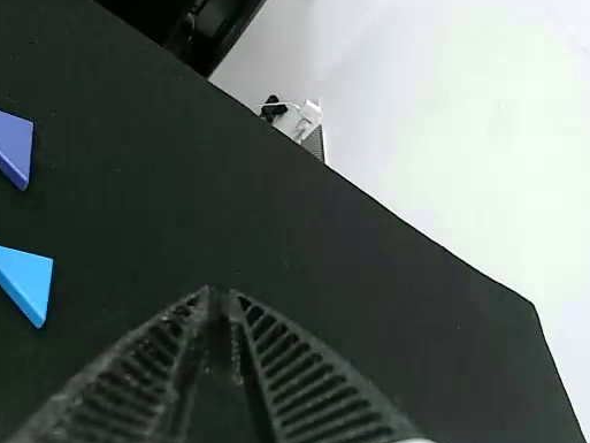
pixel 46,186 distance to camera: 269 mm
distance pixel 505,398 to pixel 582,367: 265 mm
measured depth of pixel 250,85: 1017 mm
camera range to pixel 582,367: 646 mm
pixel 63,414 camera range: 84 mm
